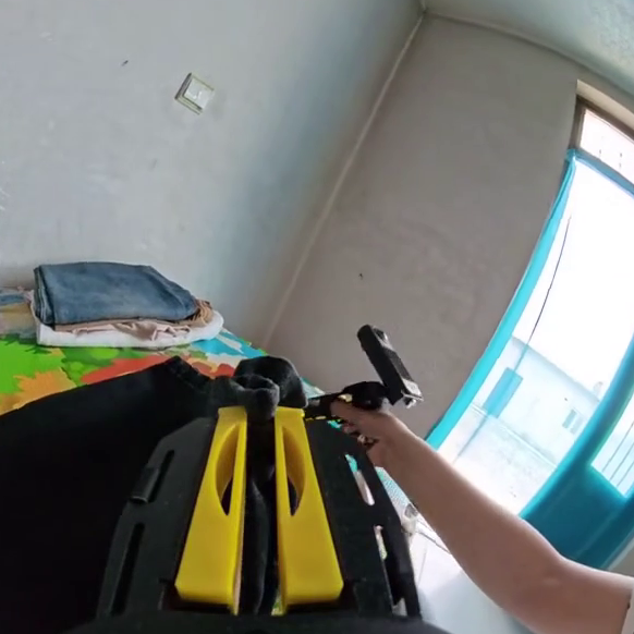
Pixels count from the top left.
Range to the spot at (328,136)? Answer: Somewhere near 1.51 meters.
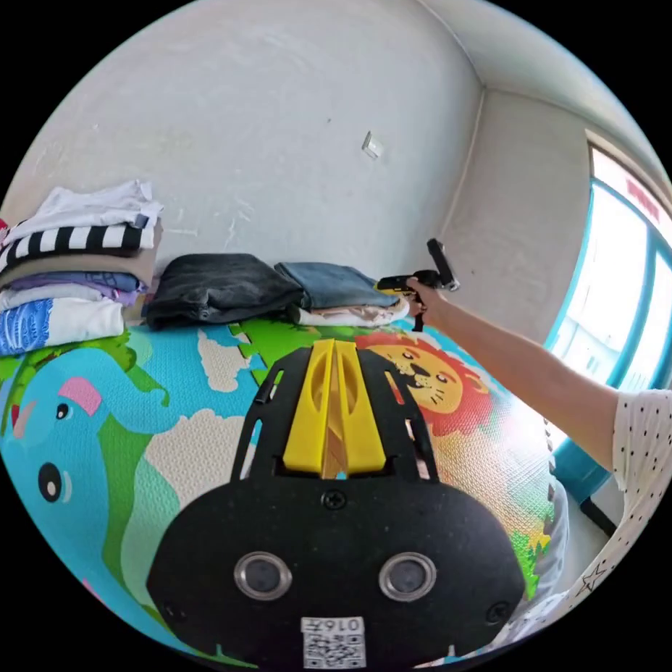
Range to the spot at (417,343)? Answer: Somewhere near 0.61 meters.
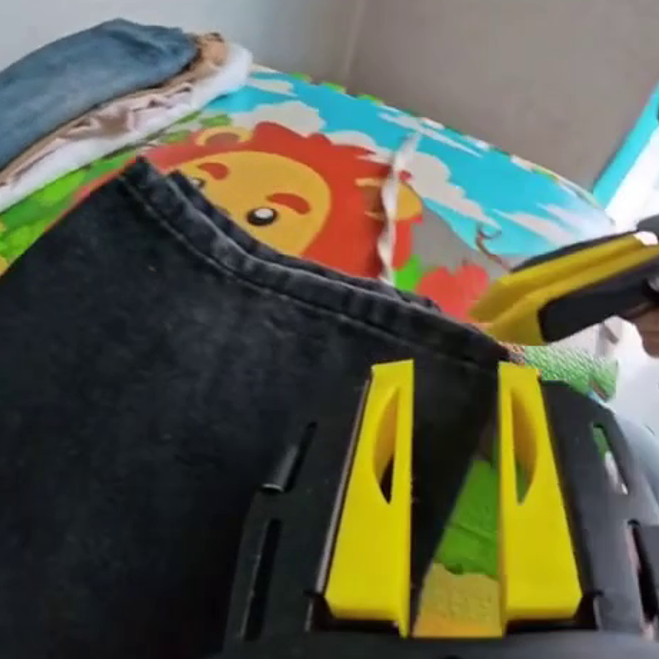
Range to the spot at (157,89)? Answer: Somewhere near 0.50 meters.
